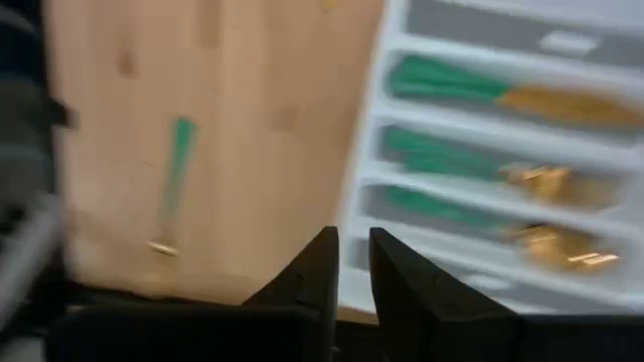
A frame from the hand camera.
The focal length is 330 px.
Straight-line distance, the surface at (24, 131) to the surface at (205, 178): 21cm.
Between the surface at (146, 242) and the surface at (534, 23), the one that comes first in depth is the surface at (534, 23).
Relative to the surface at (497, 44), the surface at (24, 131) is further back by 7cm.
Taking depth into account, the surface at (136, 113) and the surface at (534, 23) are 39cm apart.
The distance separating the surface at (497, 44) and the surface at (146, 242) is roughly 41cm.
